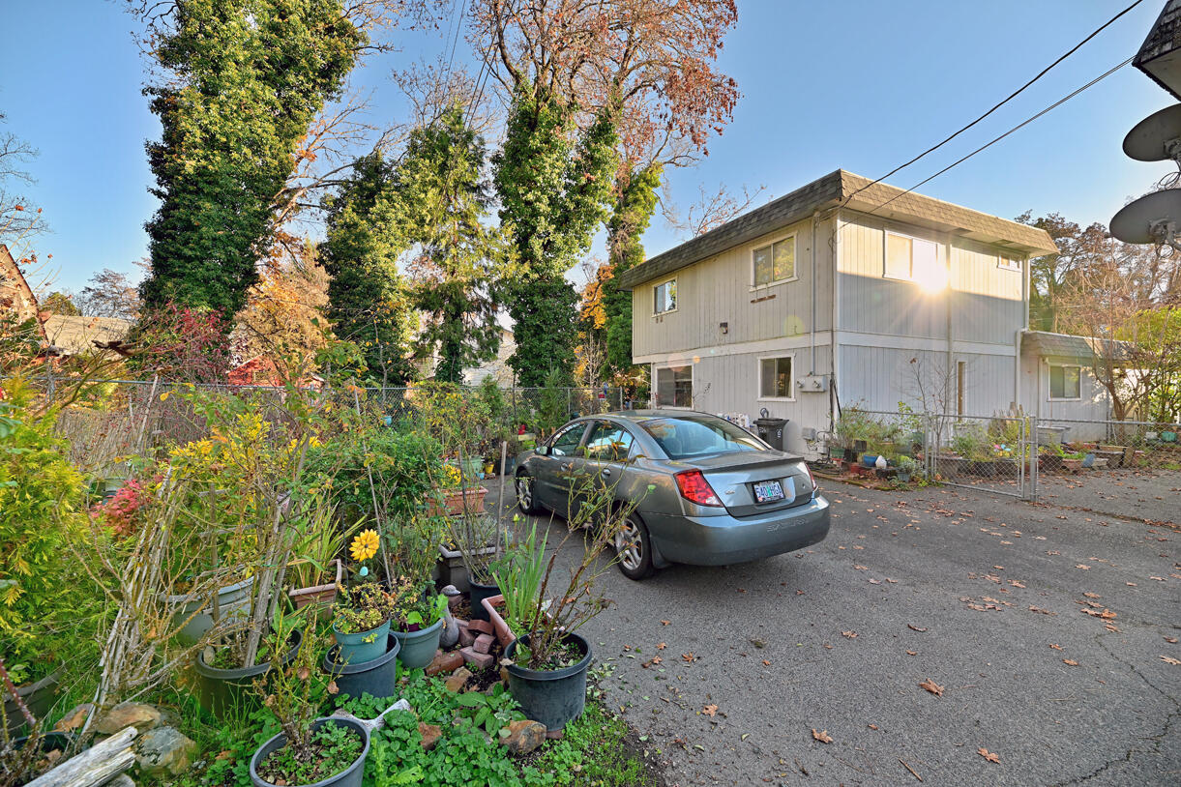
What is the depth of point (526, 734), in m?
1.965
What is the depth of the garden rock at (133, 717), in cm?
224.0
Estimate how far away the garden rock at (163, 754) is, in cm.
190.5
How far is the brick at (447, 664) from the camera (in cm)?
265.3
